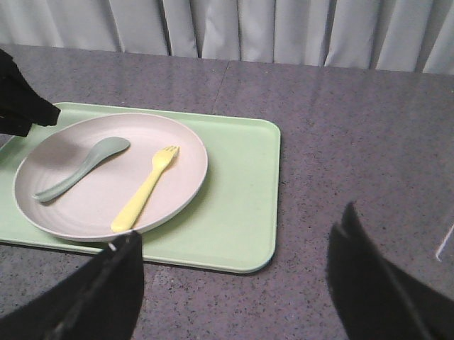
fingertip plane to the plate at (81, 215) (m) = 0.25
hand lateral shift for the fork at (123, 222) (m; positive means right) = -0.12
the plate at (81, 215) left/right of gripper = left
forward TCP travel left to the fork at (123, 222) (m) = 0.24
